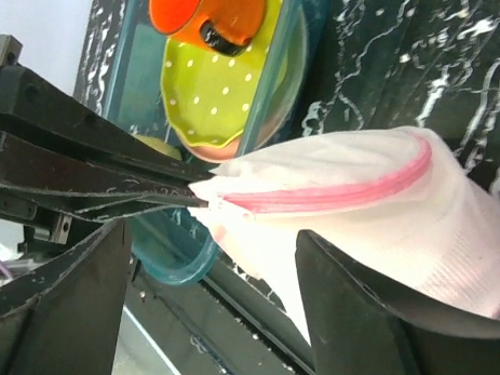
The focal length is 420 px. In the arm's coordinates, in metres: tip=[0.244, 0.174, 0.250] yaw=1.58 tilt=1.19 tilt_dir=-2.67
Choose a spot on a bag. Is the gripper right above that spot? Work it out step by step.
Bag: pixel (389, 195)
Spot straight below the gripper: (343, 230)
Gap right in the image ~ 0.018 m
Gap up in the image ~ 0.017 m
Image right, in the arm's axes = (cos(yaw), sin(yaw)) = (cos(1.58), sin(1.58)) = (-0.009, 1.000)
Image up, in the arm's axes = (-sin(yaw), cos(yaw)) = (-1.000, -0.009)
Move = gap right * image right + gap up * image up = 0.018 * (-0.009, 1.000) + 0.017 * (-1.000, -0.009) = (-0.017, 0.018) m
Goal = tip + move = (0.244, 0.174) + (-0.017, 0.018) = (0.227, 0.192) m
Length of the move = sqrt((-0.017)**2 + 0.018**2) = 0.025 m
Lined up (within 0.02 m)? 0.025 >= 0.02, so no
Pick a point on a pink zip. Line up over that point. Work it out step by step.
Pink zip: pixel (339, 197)
Spot straight below the gripper: (343, 230)
Gap right in the image ~ 0.007 m
Gap up in the image ~ 0.015 m
Image right, in the arm's axes = (cos(yaw), sin(yaw)) = (cos(1.58), sin(1.58)) = (-0.009, 1.000)
Image up, in the arm's axes = (-sin(yaw), cos(yaw)) = (-1.000, -0.009)
Move = gap right * image right + gap up * image up = 0.007 * (-0.009, 1.000) + 0.015 * (-1.000, -0.009) = (-0.015, 0.007) m
Goal = tip + move = (0.244, 0.174) + (-0.015, 0.007) = (0.229, 0.181) m
Length of the move = sqrt((-0.015)**2 + 0.007**2) = 0.017 m
Lined up before the move (within 0.02 m)? 0.017 < 0.02, so yes
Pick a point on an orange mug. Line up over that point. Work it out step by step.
Orange mug: pixel (206, 2)
Spot straight below the gripper: (343, 230)
Gap right in the image ~ -0.150 m
Gap up in the image ~ 0.196 m
Image right, in the arm's axes = (cos(yaw), sin(yaw)) = (cos(1.58), sin(1.58)) = (-0.009, 1.000)
Image up, in the arm's axes = (-sin(yaw), cos(yaw)) = (-1.000, -0.009)
Move = gap right * image right + gap up * image up = -0.150 * (-0.009, 1.000) + 0.196 * (-1.000, -0.009) = (-0.195, -0.152) m
Goal = tip + move = (0.244, 0.174) + (-0.195, -0.152) = (0.049, 0.022) m
Length of the move = sqrt((-0.195)**2 + (-0.152)**2) = 0.247 m
Lined up before the move (within 0.02 m)? 0.247 >= 0.02, so no
